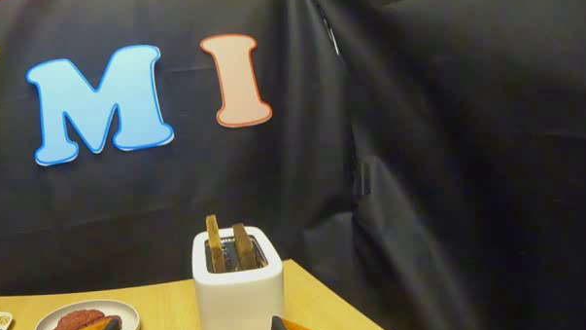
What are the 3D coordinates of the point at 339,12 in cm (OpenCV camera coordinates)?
(19.3, -56.3, 91.6)

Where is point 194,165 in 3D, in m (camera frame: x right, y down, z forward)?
(-0.267, -0.001, 0.828)

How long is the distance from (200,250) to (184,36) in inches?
28.38

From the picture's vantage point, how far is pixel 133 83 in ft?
2.44

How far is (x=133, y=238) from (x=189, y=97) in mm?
470

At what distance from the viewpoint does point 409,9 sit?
2.302ft

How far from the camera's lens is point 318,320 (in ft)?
1.56

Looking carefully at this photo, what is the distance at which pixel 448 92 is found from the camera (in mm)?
680

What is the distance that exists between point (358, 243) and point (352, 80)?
55.8 centimetres

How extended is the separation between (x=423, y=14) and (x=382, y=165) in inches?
19.80

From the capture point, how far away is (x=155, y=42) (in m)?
0.78

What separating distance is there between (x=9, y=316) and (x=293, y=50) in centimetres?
115.7

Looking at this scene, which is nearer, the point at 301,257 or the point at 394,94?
the point at 394,94

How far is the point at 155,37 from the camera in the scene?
78.2 centimetres

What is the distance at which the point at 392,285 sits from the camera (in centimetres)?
79.5

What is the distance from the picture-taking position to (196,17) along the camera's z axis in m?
0.85

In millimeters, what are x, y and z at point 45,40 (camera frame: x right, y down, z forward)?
(-645, -433, 607)

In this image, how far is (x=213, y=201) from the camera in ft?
2.80

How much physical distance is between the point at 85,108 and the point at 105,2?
1.323 feet

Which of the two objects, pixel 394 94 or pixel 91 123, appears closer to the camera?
pixel 91 123

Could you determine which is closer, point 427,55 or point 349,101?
point 427,55
